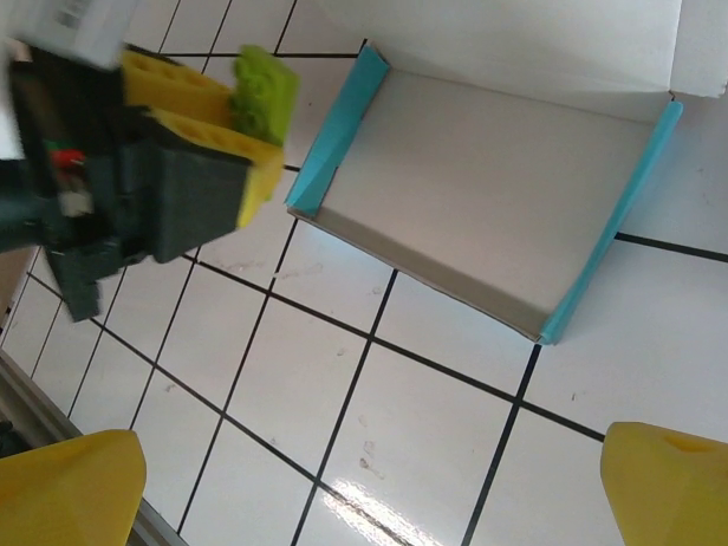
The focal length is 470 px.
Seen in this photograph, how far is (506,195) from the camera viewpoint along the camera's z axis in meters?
0.280

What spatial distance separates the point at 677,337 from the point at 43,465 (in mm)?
248

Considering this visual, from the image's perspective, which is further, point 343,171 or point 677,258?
point 343,171

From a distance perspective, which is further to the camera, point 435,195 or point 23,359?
point 23,359

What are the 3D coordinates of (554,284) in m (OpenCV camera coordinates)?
(0.104, 0.006, 0.254)

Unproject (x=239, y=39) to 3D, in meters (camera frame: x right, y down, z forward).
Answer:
(-0.124, -0.231, 0.461)

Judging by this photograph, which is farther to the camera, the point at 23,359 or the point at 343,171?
the point at 23,359

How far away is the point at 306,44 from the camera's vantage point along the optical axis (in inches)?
16.02

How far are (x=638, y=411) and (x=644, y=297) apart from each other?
0.183 feet

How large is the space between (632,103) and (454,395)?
183mm

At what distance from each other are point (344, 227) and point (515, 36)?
161mm

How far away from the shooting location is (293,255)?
1.173 feet

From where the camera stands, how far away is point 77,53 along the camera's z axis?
5.43 inches

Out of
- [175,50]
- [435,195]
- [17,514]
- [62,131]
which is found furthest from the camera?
[175,50]

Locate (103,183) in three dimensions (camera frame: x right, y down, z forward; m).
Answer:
(-0.083, -0.028, 0.148)

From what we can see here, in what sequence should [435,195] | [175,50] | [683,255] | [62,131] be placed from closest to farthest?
[62,131] → [683,255] → [435,195] → [175,50]

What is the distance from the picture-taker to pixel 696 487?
0.221 ft

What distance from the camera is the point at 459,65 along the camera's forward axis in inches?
11.75

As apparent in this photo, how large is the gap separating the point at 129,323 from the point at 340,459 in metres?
0.271

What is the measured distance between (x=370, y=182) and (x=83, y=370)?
0.362 m

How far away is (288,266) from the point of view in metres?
0.358

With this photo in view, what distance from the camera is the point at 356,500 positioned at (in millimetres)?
284

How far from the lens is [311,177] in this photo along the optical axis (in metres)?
0.338
